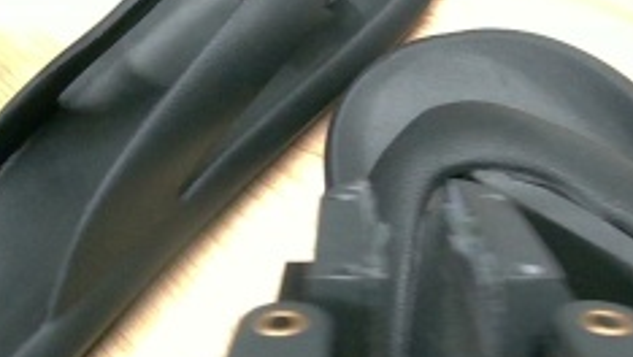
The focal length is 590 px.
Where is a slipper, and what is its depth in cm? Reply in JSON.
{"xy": [174, 101], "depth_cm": 18.7}
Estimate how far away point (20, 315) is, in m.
0.20
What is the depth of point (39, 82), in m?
0.22
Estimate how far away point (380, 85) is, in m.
0.21
